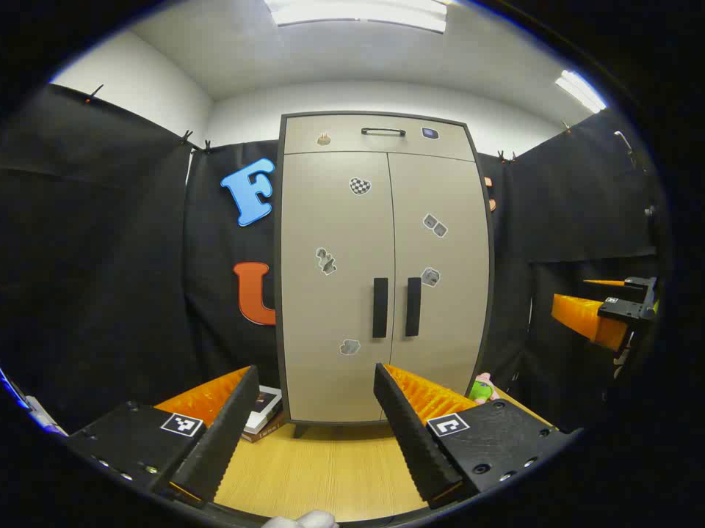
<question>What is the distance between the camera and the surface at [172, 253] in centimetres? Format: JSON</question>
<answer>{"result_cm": 75.6}</answer>
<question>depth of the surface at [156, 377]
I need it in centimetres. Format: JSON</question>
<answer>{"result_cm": 57.7}</answer>
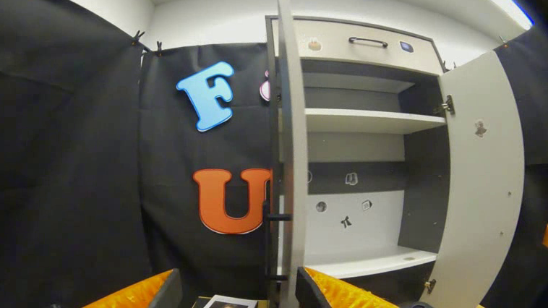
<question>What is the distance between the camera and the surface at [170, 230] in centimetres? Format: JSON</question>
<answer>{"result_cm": 83.3}</answer>
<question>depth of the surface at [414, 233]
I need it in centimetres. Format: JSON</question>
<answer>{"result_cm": 65.0}</answer>
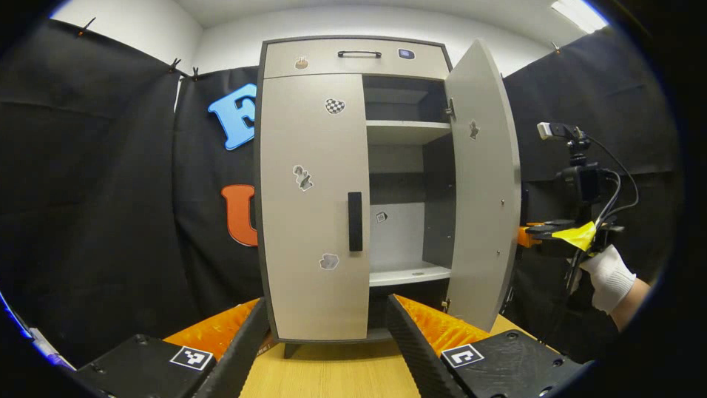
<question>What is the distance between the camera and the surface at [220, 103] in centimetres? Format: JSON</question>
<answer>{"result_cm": 89.8}</answer>
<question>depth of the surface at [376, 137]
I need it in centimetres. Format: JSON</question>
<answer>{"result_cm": 67.0}</answer>
